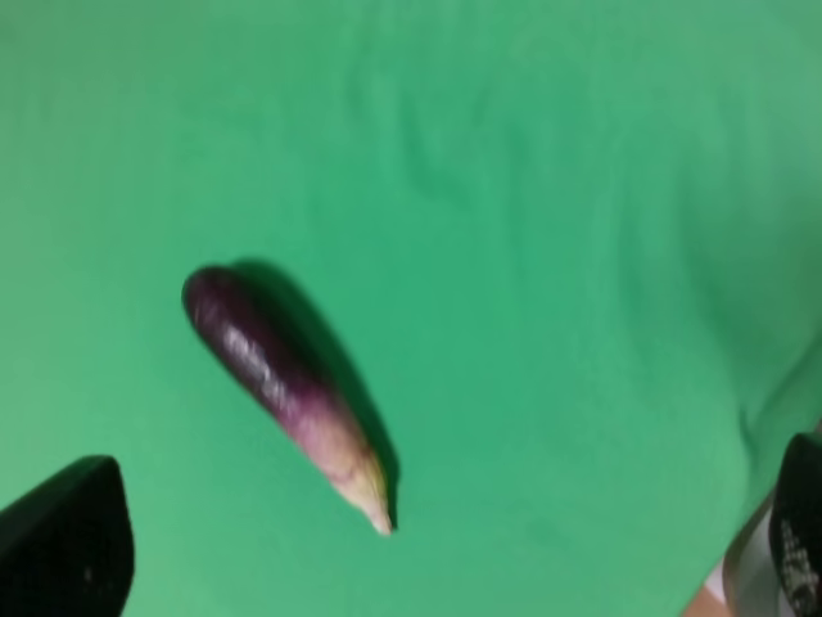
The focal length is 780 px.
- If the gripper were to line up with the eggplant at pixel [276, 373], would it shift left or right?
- Left.
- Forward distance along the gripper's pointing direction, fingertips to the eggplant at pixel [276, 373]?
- 0.243 metres.
